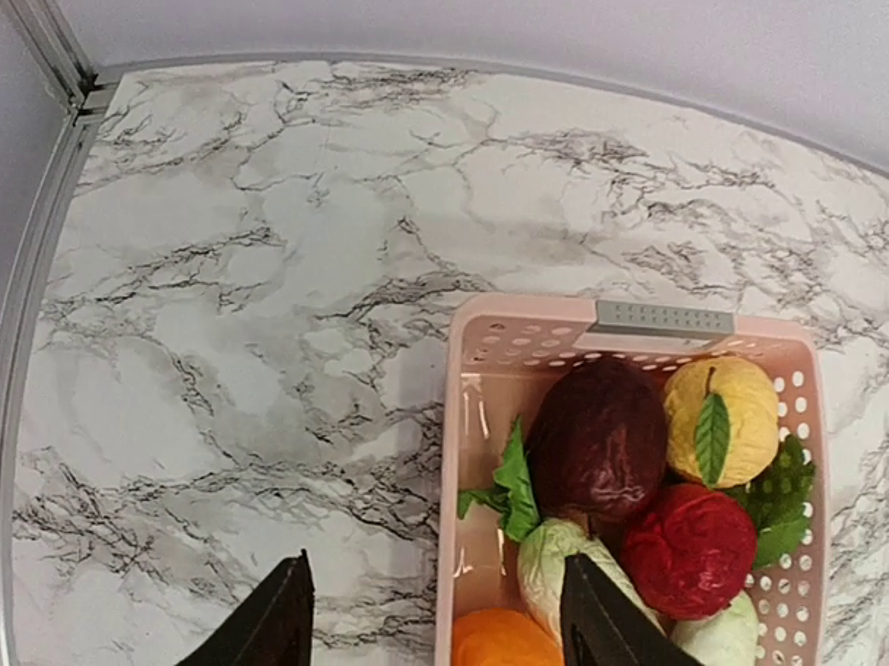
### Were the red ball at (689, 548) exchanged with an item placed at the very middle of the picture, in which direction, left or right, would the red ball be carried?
Left.

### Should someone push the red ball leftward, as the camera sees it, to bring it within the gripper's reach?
Yes.

